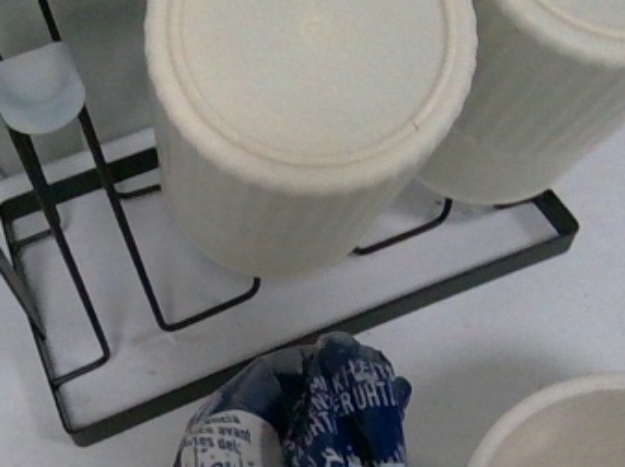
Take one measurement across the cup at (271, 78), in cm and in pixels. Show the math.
Real size ≈ 7.2 cm
Opposite edges: (152, 92), (474, 55)
Size in pixels = √((474 − 152)² + (92 − 55)²) = 324 px
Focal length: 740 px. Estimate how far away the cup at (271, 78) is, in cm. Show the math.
Depth = focal length × real size ÷ size in pixels = 740 × 7.2 ÷ 324 = 16.4 cm
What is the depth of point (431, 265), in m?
0.309
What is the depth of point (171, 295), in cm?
31.6
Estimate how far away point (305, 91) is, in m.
0.161
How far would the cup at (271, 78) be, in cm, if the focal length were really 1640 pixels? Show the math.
Depth = focal length × real size ÷ size in pixels = 1640 × 7.2 ÷ 324 = 36.4 cm
